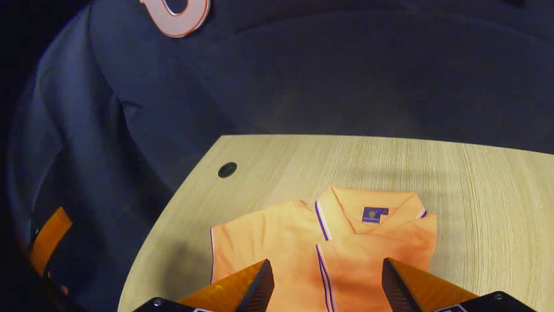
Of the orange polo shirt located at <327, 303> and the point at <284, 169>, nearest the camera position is the orange polo shirt located at <327, 303>.
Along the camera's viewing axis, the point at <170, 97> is 556 mm out.
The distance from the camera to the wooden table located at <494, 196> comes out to 215 mm.
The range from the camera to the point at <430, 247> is 214 mm.
